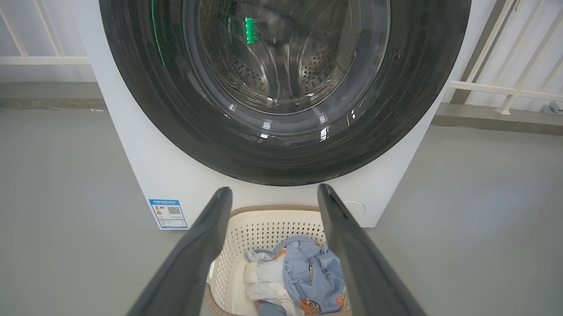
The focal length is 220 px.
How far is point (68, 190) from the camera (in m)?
0.642
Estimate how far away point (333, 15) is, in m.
0.336
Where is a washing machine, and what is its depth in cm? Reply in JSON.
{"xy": [272, 95], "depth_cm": 41.0}
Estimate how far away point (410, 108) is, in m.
0.341
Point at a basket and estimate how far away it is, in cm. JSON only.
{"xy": [262, 224], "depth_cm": 50.6}
